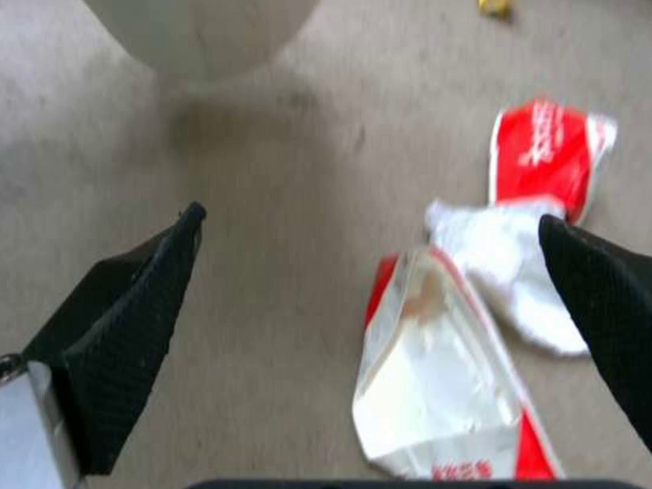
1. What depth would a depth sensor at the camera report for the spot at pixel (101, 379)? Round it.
8 centimetres
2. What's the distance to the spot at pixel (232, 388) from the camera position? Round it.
23 centimetres
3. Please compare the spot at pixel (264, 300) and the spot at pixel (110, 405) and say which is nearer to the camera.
the spot at pixel (110, 405)
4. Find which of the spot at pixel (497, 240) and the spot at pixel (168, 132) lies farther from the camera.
the spot at pixel (168, 132)
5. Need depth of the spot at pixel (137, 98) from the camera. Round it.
35 centimetres
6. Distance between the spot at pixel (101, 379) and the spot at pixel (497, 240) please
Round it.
25 centimetres
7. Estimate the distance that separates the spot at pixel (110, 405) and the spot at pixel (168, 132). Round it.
29 centimetres
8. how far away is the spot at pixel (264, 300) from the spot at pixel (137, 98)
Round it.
20 centimetres
